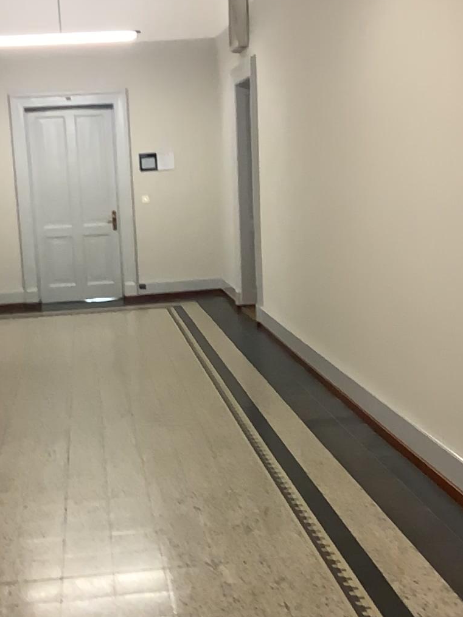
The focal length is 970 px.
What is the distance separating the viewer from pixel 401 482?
15.4 ft

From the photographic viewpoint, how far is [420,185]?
15.7 feet

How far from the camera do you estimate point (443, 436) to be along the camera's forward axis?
184 inches

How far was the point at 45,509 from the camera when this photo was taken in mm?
4406

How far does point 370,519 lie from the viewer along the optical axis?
13.8ft

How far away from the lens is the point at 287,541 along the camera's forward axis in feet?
13.1

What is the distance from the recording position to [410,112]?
4.83 m

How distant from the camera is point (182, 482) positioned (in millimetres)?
4752
